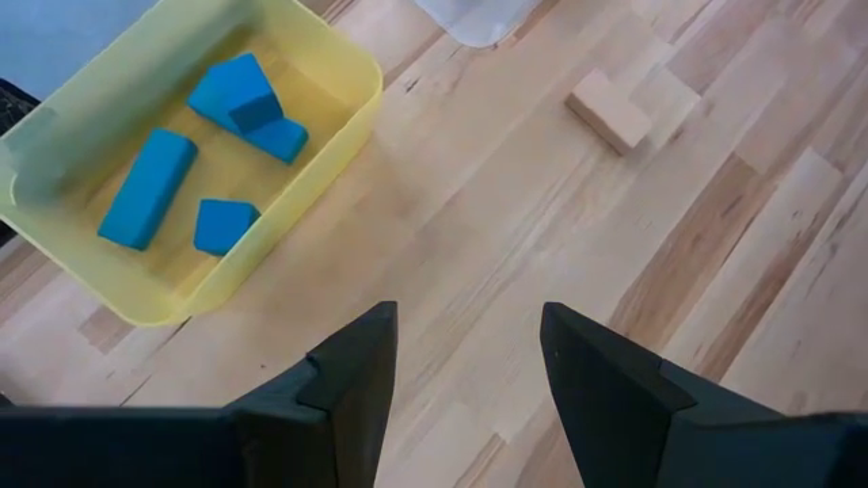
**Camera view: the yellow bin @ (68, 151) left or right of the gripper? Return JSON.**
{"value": "left"}

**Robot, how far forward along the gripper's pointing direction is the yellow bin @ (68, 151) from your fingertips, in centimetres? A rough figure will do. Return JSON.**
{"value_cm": 15}

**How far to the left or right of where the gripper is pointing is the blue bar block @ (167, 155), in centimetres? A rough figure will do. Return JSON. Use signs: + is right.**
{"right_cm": -18}

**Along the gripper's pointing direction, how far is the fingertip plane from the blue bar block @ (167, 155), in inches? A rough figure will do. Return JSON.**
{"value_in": 7}

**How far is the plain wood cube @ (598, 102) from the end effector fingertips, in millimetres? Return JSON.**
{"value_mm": 264}

